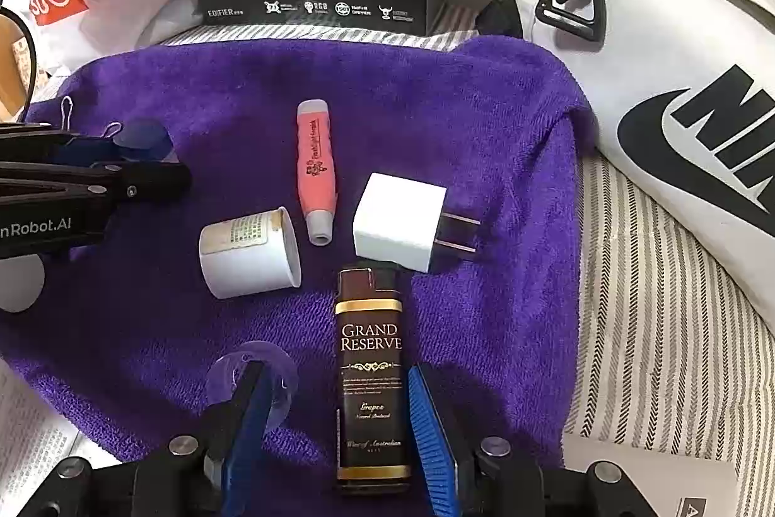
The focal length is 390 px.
How wide does the pink tube measure, in mm? Answer: 17
depth from camera for the white charger plug
(in mm) Answer: 129
Which sits closer to the camera, the white bottle or the pink tube, in this frame? Answer: white bottle
Can you tell how far the brown lighter is from the camera, in mm? Answer: 119
